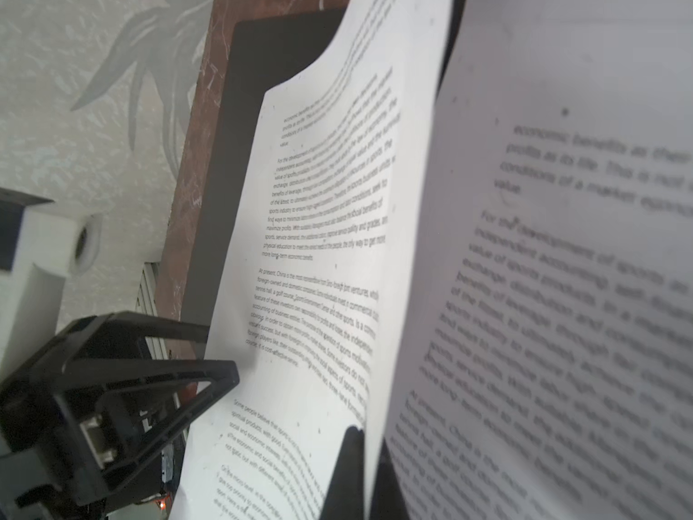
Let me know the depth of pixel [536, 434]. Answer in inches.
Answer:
It's about 3.7 inches away.
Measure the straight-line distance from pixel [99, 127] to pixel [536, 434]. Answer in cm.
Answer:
Estimated: 56.9 centimetres.
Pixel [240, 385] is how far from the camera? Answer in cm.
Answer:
Depth: 21.3 centimetres.
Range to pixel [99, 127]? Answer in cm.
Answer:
About 43.8 centimetres from the camera.
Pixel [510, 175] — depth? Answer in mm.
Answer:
103 millimetres.
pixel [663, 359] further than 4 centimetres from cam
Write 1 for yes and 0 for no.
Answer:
1
